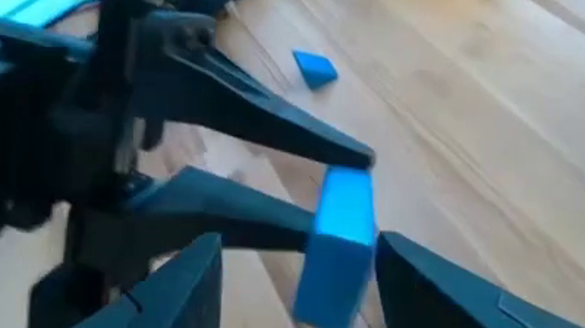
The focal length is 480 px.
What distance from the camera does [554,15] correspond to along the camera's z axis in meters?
0.415

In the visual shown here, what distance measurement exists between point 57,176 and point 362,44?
36.5 cm

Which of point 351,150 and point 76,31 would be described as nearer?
point 351,150

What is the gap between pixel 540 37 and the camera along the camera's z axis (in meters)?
0.407

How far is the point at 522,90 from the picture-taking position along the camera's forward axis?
38.4cm

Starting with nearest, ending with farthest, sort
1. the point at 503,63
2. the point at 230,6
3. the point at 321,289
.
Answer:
the point at 321,289 < the point at 503,63 < the point at 230,6

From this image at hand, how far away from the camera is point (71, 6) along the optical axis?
660mm

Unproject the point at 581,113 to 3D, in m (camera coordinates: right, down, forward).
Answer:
(0.209, -0.037, 0.359)

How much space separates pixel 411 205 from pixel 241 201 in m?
0.220

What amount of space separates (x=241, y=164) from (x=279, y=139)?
0.267m

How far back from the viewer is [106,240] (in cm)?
15.4

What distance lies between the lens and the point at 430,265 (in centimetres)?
8.8

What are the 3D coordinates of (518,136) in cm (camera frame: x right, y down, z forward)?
(16.6, -2.0, 36.3)

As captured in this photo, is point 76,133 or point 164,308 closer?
point 164,308

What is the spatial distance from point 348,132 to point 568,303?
0.199 m

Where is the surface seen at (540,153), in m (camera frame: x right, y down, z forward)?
(0.176, -0.008, 0.352)

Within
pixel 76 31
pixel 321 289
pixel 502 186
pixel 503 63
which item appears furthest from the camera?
pixel 76 31

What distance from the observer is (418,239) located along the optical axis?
1.118 feet

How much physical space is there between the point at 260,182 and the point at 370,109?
113 mm

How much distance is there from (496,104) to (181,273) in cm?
35.6

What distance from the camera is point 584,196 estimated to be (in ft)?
1.069

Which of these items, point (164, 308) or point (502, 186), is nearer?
point (164, 308)

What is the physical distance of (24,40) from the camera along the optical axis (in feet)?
0.471
